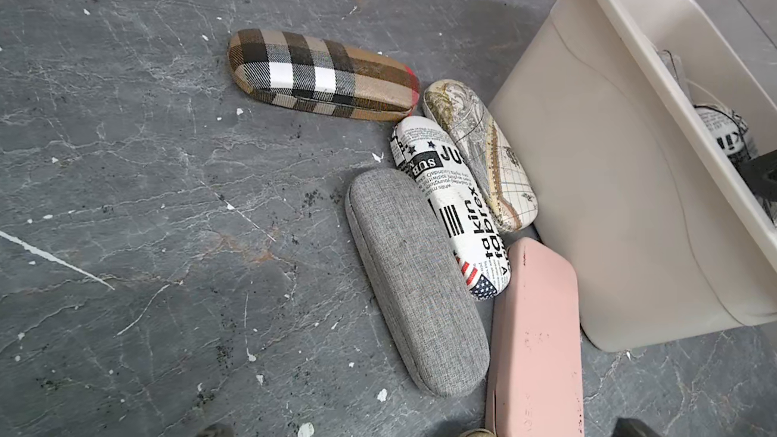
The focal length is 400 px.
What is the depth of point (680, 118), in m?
0.263
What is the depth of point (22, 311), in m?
0.193
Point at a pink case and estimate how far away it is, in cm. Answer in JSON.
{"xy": [535, 419], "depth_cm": 27.2}
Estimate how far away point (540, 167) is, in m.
0.382
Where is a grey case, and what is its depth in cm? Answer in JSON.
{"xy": [428, 307], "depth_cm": 26.4}
